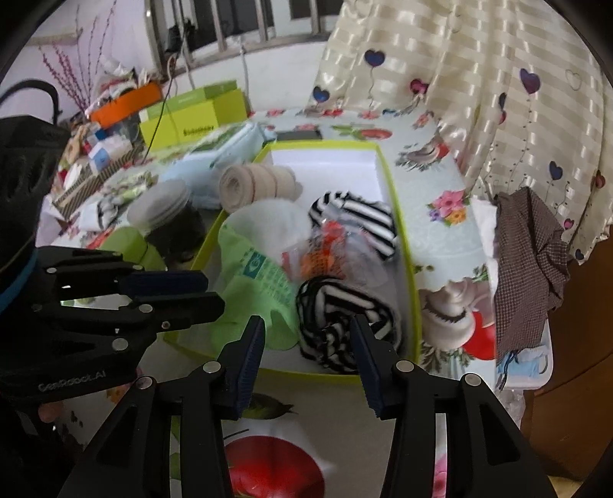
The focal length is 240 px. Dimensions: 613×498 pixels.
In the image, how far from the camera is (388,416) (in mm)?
65

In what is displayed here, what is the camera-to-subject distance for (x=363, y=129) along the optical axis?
1.358 ft

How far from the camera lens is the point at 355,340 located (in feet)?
0.338

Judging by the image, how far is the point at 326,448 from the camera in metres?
0.105

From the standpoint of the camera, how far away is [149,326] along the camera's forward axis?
3.47 inches

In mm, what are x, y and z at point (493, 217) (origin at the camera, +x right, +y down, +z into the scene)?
(407, -93, 387)

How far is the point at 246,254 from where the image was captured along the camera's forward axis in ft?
0.495

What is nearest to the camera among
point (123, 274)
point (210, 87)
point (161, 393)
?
point (161, 393)

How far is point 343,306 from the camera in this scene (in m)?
0.131

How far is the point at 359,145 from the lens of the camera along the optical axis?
28.2 centimetres

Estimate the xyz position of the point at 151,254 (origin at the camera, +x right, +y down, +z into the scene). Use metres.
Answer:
(-0.134, -0.005, 0.173)

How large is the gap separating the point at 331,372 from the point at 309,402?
24 millimetres

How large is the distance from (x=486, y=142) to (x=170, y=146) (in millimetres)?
765

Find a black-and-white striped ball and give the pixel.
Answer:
(345, 318)

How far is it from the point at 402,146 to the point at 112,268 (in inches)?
16.11

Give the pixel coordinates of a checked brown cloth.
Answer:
(529,249)

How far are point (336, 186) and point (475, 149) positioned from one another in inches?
15.44

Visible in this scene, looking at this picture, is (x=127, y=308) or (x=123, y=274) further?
(x=123, y=274)

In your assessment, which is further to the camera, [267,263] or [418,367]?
[267,263]
